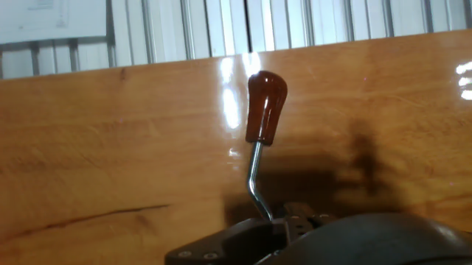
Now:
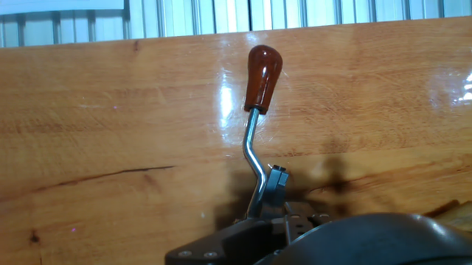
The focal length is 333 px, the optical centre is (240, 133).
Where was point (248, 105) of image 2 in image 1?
[250, 139]
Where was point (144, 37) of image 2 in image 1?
[131, 64]
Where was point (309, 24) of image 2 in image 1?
[316, 41]
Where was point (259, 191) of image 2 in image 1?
hidden
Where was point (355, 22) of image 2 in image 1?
[370, 37]
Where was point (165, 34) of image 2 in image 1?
[155, 60]
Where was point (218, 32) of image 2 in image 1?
[214, 54]
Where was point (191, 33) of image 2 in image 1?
[183, 57]
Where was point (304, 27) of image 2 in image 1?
[310, 46]
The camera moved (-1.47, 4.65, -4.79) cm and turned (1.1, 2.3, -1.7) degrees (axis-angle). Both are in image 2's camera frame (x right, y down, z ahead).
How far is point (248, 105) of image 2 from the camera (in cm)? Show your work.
Match in image 1: (250, 139)
Lens distortion: small
Without the rotation = (250, 139) rotated by (-1.1, -2.3, 1.7) degrees = (236, 145)
Parallax in y = 145 - 105 = 40 px
Pixels from centre = 145 - 133 = 12 px
Depth = (focal length × move down - pixels from centre × move ahead) / parallax = (333 × 4.65 - 12 × (-4.79)) / 40 = (1548.45 - (-57.48)) / 40 = 1605.93 / 40 = 40.1 cm
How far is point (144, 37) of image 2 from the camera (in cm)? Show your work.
Match in image 1: (131, 64)
Lens distortion: small
Without the rotation = (131, 64) rotated by (-1.1, -2.3, 1.7) degrees = (118, 66)
Parallax in y = 66 - 37 = 29 px
Pixels from centre = 66 - 133 = -67 px
Depth = (focal length × move down - pixels from centre × move ahead) / parallax = (333 × 4.65 - (-67) × (-4.79)) / 29 = (1548.45 - 320.93) / 29 = 1227.52 / 29 = 42.3 cm
